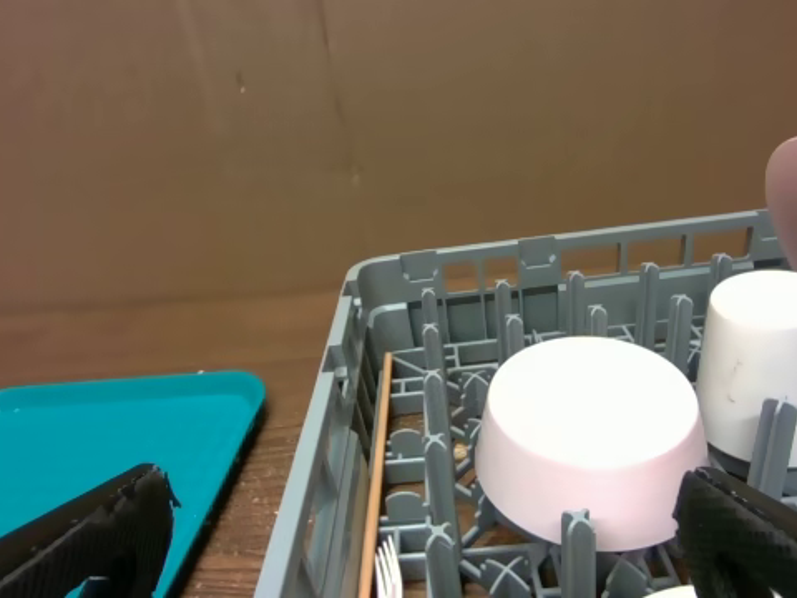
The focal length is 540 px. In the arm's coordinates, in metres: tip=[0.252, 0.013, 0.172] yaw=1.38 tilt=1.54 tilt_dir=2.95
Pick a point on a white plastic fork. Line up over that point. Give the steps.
White plastic fork: at (389, 557)
Going straight down, the gripper lands: below the picture
Gap right in the picture ≈ -0.038 m
Gap up in the picture ≈ 0.118 m
Picture right, in the arm's axes = (cos(yaw), sin(yaw)) = (cos(1.38), sin(1.38)) = (0.190, 0.982)
Picture up, in the arm's axes = (-sin(yaw), cos(yaw)) = (-0.982, 0.190)
Move = gap right · picture right + gap up · picture up = -0.038 · (0.190, 0.982) + 0.118 · (-0.982, 0.190) = (-0.123, -0.015) m
New position = tip + move = (0.252, 0.013) + (-0.123, -0.015) = (0.129, -0.002) m
Distance to move = √((-0.123)² + (-0.015)²) = 0.124 m
Lined up before the move (within 0.02 m)? 0.124 ≥ 0.02, so no
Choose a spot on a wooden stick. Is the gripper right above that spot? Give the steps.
Wooden stick: at (386, 376)
Going straight down, the gripper lands: below the picture
Gap right in the picture ≈ -0.053 m
Gap up in the picture ≈ 0.289 m
Picture right, in the arm's axes = (cos(yaw), sin(yaw)) = (cos(1.38), sin(1.38)) = (0.190, 0.982)
Picture up, in the arm's axes = (-sin(yaw), cos(yaw)) = (-0.982, 0.190)
Move = gap right · picture right + gap up · picture up = -0.053 · (0.190, 0.982) + 0.289 · (-0.982, 0.190) = (-0.294, 0.003) m
New position = tip + move = (0.252, 0.013) + (-0.294, 0.003) = (-0.042, 0.016) m
Distance to move = √((-0.294)² + 0.003²) = 0.294 m
Lined up (within 0.02 m)? 0.294 ≥ 0.02, so no
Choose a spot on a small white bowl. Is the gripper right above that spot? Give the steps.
Small white bowl: at (591, 437)
Going straight down, the gripper lands: below the picture
Gap right in the picture ≈ 0.062 m
Gap up in the picture ≈ 0.113 m
Picture right, in the arm's axes = (cos(yaw), sin(yaw)) = (cos(1.38), sin(1.38)) = (0.190, 0.982)
Picture up, in the arm's axes = (-sin(yaw), cos(yaw)) = (-0.982, 0.190)
Move = gap right · picture right + gap up · picture up = 0.062 · (0.190, 0.982) + 0.113 · (-0.982, 0.190) = (-0.099, 0.082) m
New position = tip + move = (0.252, 0.013) + (-0.099, 0.082) = (0.153, 0.095) m
Distance to move = √((-0.099)² + 0.082²) = 0.129 m
Lined up (within 0.02 m)? 0.129 ≥ 0.02, so no
